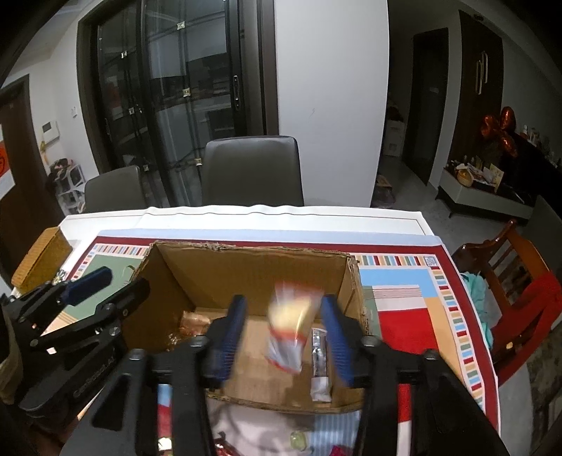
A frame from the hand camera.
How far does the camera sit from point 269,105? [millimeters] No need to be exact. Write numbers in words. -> One thousand ten millimetres
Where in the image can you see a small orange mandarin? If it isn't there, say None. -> None
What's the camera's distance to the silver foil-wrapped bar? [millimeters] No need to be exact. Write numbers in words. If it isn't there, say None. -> Two hundred thirty-nine millimetres
